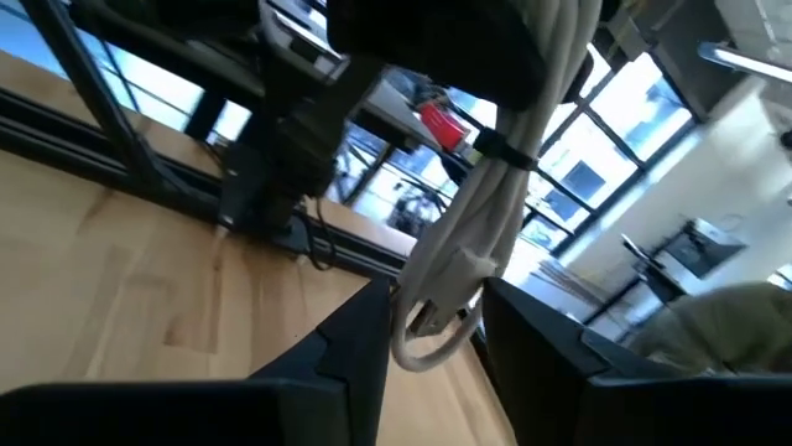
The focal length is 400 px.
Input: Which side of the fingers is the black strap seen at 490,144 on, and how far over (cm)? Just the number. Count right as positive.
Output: 1.0
